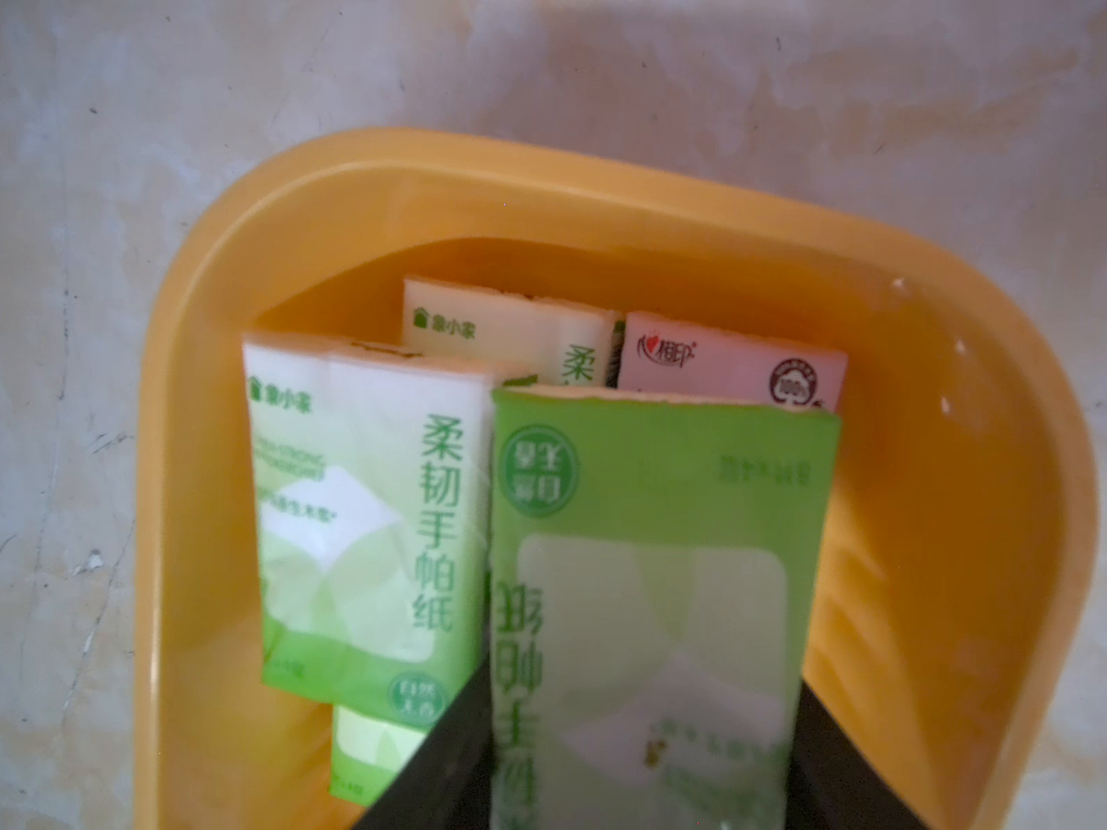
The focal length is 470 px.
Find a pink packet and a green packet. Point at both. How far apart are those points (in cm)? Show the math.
Pink packet: pixel (688, 358), depth: about 10.3 cm
Green packet: pixel (652, 759), depth: about 6.5 cm
Offset in the image plane: about 5.7 cm
Depth offset = 10.3 - 6.5 = 3.8 cm
Distance = sqrt(offset in the image plane^2 + depth offset^2) = sqrt(5.7^2 + 3.8^2) = 6.9 cm
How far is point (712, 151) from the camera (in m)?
0.130
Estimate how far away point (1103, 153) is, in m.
0.123
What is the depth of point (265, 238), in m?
0.081
